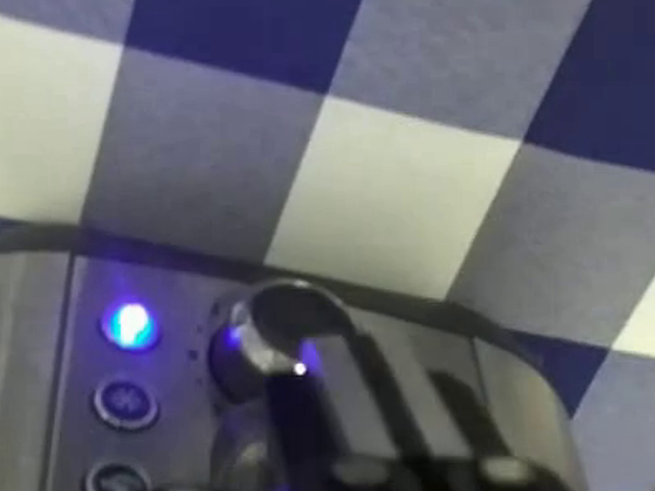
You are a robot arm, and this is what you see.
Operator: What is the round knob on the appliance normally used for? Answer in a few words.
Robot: Turning to adjust a setting
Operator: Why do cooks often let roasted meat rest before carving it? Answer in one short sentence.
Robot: Resting helps the meat keep its juices when it is cut.
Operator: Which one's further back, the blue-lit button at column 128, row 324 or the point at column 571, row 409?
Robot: the point at column 571, row 409
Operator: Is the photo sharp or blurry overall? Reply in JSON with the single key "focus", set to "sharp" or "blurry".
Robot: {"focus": "blurry"}
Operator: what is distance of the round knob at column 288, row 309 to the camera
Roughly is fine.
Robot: ~216 mm
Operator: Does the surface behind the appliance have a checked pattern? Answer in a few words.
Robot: Yes, it is checked.
